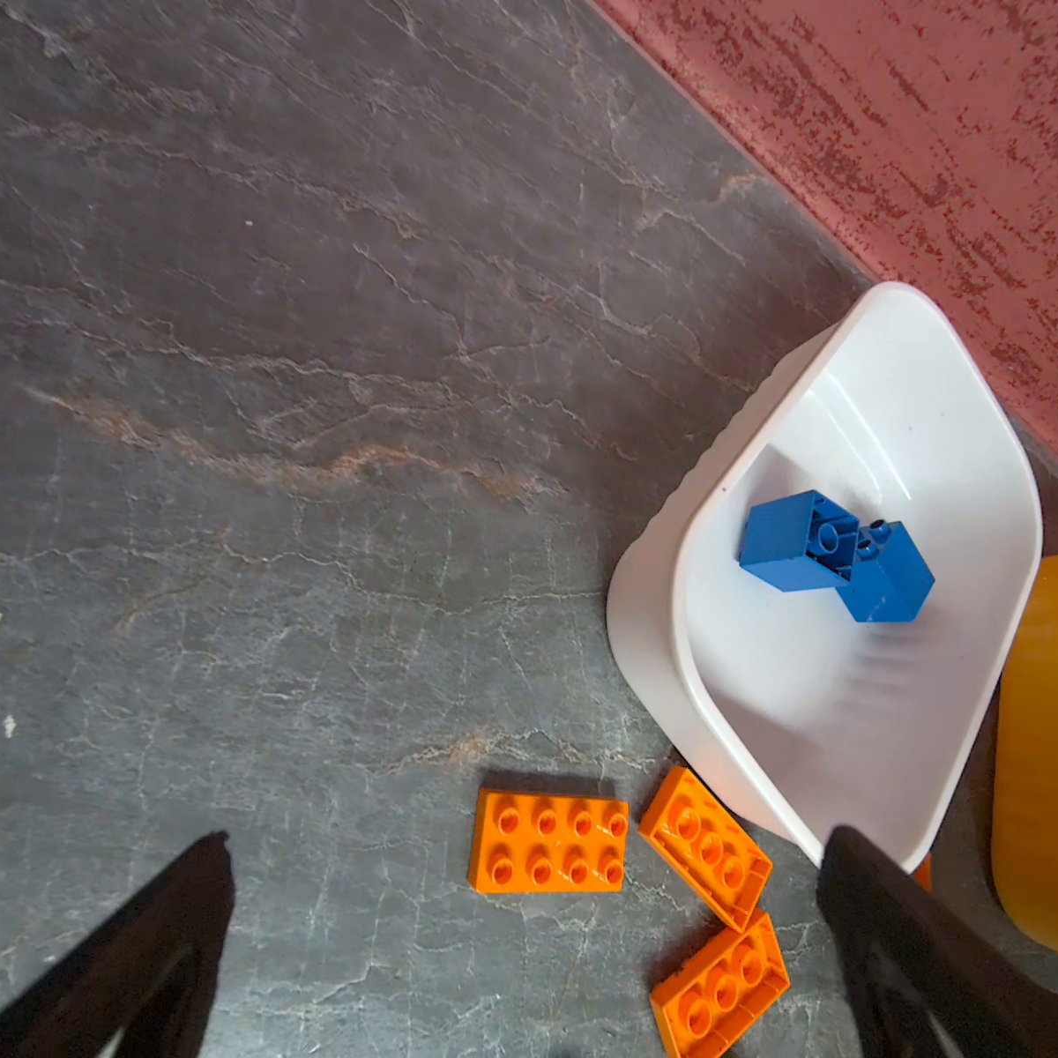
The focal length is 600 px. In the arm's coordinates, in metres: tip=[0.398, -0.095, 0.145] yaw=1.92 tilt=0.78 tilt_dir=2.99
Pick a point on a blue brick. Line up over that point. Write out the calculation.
Blue brick: pixel (889, 585)
Spot straight below the gripper: (356, 751)
Gap right in the image ~ 0.255 m
Gap up in the image ~ 0.063 m
Image right, in the arm's axes = (cos(yaw), sin(yaw)) = (cos(1.92), sin(1.92)) = (-0.342, 0.940)
Image up, in the arm's axes = (-sin(yaw), cos(yaw)) = (-0.940, -0.342)
Move = gap right * image right + gap up * image up = 0.255 * (-0.342, 0.940) + 0.063 * (-0.940, -0.342) = (-0.146, 0.218) m
Goal = tip + move = (0.398, -0.095) + (-0.146, 0.218) = (0.252, 0.123) m
Length of the move = sqrt((-0.146)**2 + 0.218**2) = 0.262 m
Lined up before the move (within 0.02 m)? 0.262 >= 0.02, so no
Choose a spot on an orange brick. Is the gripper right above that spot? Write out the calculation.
Orange brick: pixel (547, 843)
Spot straight below the gripper: (356, 751)
Gap right in the image ~ 0.071 m
Gap up in the image ~ -0.035 m
Image right, in the arm's axes = (cos(yaw), sin(yaw)) = (cos(1.92), sin(1.92)) = (-0.342, 0.940)
Image up, in the arm's axes = (-sin(yaw), cos(yaw)) = (-0.940, -0.342)
Move = gap right * image right + gap up * image up = 0.071 * (-0.342, 0.940) + (-0.035) * (-0.940, -0.342) = (0.009, 0.079) m
Goal = tip + move = (0.398, -0.095) + (0.009, 0.079) = (0.407, -0.016) m
Length of the move = sqrt(0.009**2 + 0.079**2) = 0.080 m
Lined up (within 0.02 m)? 0.080 >= 0.02, so no
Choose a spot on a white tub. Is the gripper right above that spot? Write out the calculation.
White tub: pixel (824, 714)
Spot straight below the gripper: (356, 751)
Gap right in the image ~ 0.234 m
Gap up in the image ~ 0.002 m
Image right, in the arm's axes = (cos(yaw), sin(yaw)) = (cos(1.92), sin(1.92)) = (-0.342, 0.940)
Image up, in the arm's axes = (-sin(yaw), cos(yaw)) = (-0.940, -0.342)
Move = gap right * image right + gap up * image up = 0.234 * (-0.342, 0.940) + 0.002 * (-0.940, -0.342) = (-0.082, 0.219) m
Goal = tip + move = (0.398, -0.095) + (-0.082, 0.219) = (0.316, 0.124) m
Length of the move = sqrt((-0.082)**2 + 0.219**2) = 0.234 m
Lined up (within 0.02 m)? 0.234 >= 0.02, so no
